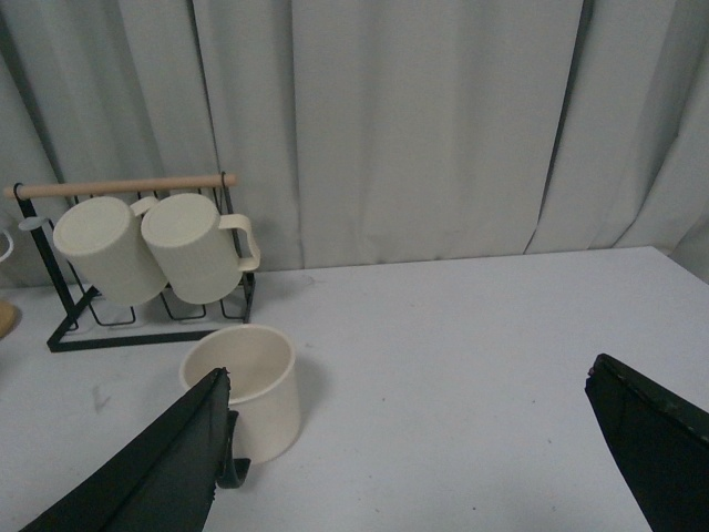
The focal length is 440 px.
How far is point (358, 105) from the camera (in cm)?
50.4
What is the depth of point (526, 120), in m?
0.535
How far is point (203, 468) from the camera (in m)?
0.085
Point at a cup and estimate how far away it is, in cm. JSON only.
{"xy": [257, 355], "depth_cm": 41.9}
